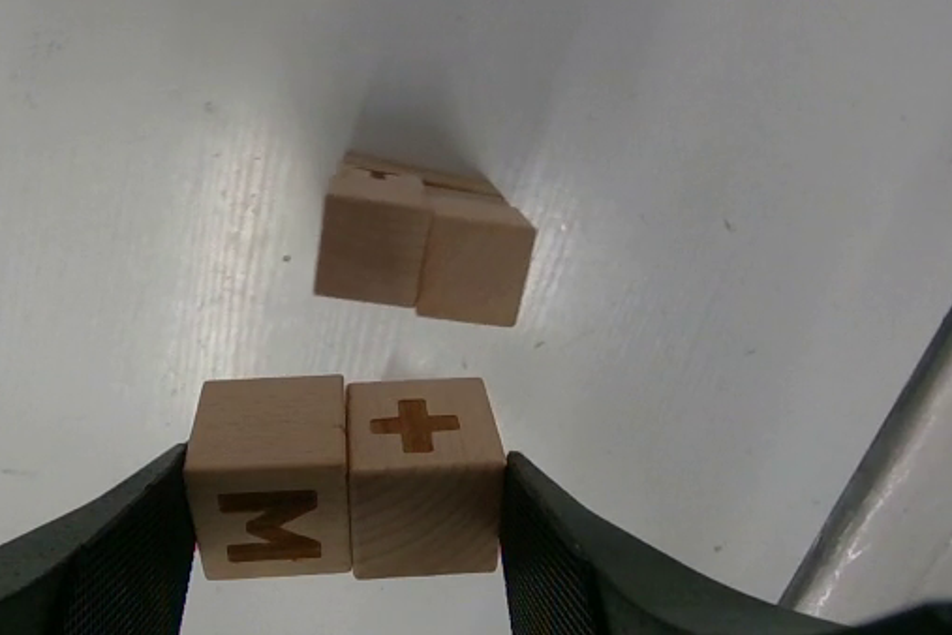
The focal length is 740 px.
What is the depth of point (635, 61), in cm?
26.9
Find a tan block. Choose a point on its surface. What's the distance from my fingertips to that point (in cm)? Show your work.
Where the fingertips would meet: at (349, 462), depth ~ 14.9 cm
Tan block: at (425, 446), depth ~ 13.8 cm
Ahead = object depth - fingertip depth = 13.8 - 14.9 = -1.1 cm
Right of the fingertips ~ 1.5 cm
Down from the fingertips ~ -0.4 cm
Distance = sqrt(ahead**2 + right**2 + down**2) = sqrt((-1.1)**2 + 1.5**2 + (-0.4)**2) = 1.9 cm
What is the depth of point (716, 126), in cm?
27.9
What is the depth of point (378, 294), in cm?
21.0
